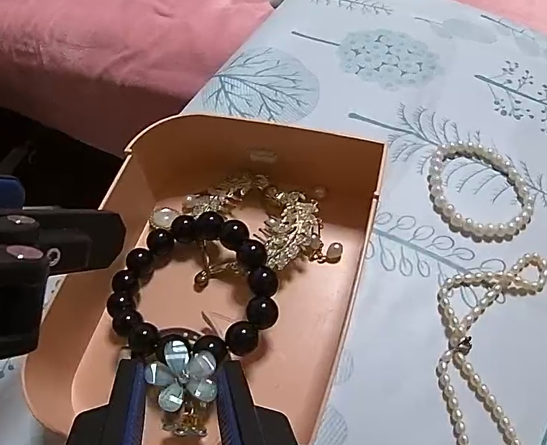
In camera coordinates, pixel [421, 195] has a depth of 25.6cm.
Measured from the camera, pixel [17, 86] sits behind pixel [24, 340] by 73.1cm.
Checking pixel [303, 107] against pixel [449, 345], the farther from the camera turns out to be pixel [303, 107].
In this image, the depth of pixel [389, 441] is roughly 18.0cm.
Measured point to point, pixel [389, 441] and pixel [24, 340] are 17.0cm apart.
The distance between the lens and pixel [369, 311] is 21.7cm.
